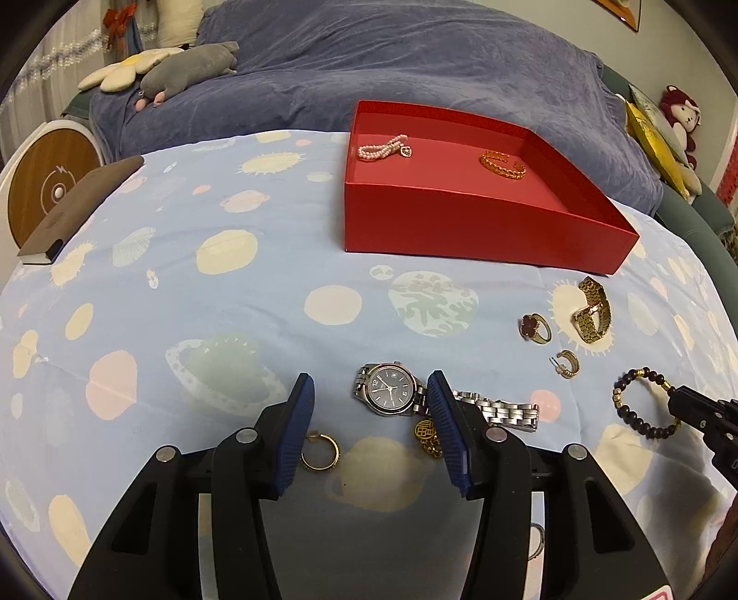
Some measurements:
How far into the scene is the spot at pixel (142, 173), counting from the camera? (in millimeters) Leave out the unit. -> 256
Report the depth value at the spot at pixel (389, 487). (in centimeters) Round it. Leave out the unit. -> 10
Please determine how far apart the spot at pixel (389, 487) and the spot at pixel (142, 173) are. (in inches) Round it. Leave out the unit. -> 17
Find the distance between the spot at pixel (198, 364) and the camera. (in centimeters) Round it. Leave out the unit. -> 12
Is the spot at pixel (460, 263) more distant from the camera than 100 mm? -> Yes.
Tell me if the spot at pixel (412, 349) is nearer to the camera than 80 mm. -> No.
